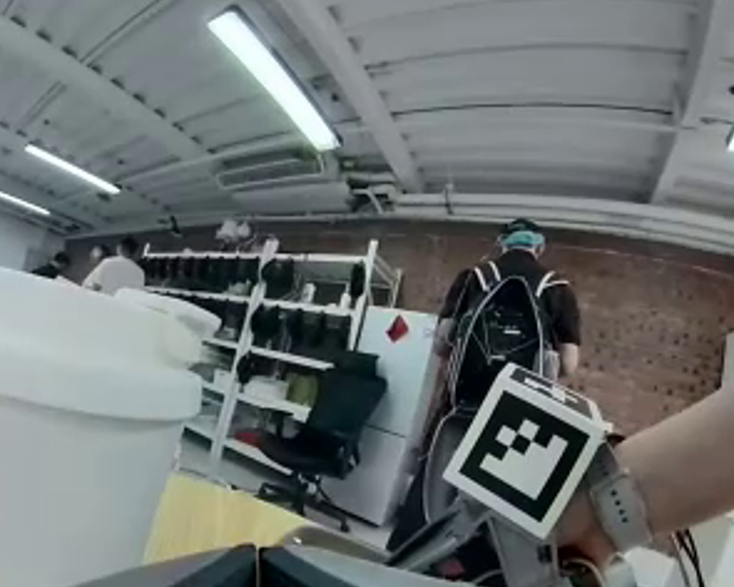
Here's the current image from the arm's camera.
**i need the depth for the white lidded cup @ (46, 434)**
0.06 m

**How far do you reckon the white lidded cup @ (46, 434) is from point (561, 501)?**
0.21 m

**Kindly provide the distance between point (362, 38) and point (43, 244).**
5.03 m

